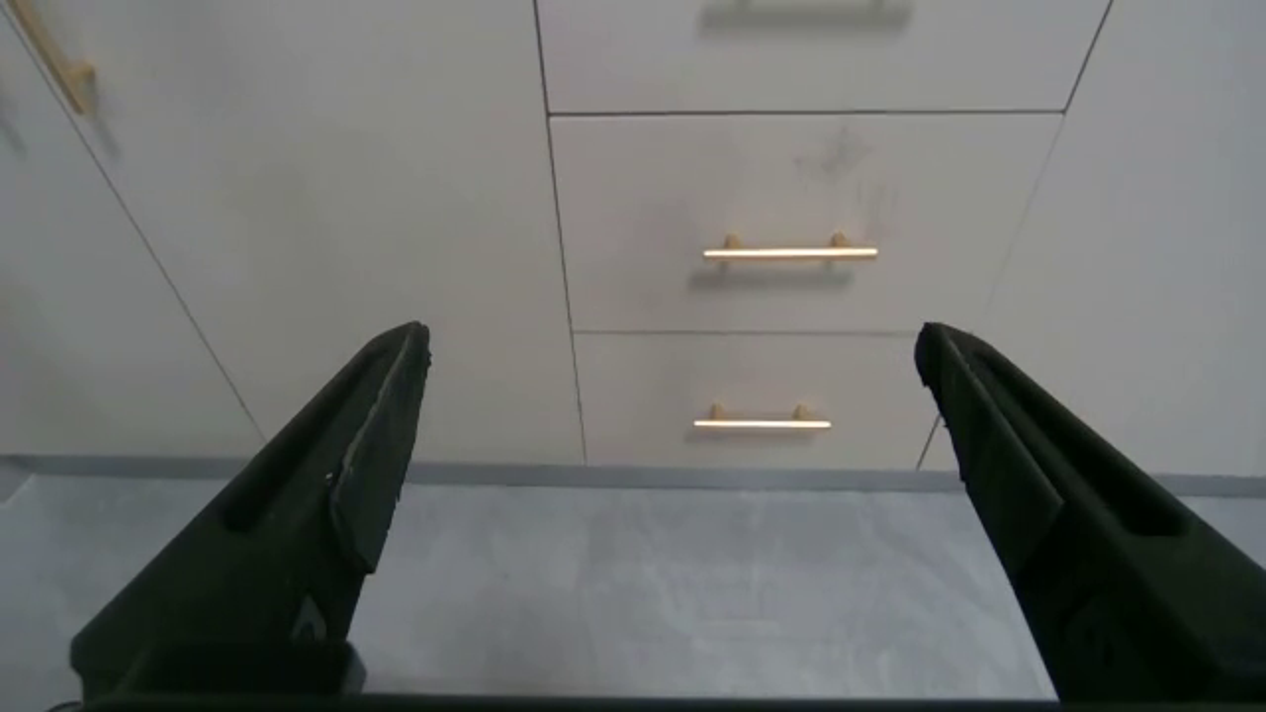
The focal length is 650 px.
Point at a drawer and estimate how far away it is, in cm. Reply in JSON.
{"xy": [912, 180], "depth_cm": 56.2}
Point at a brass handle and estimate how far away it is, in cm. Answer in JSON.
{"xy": [72, 72], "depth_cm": 52.3}
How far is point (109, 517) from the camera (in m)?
0.858
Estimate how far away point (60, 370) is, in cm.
76.6
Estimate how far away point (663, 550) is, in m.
0.822
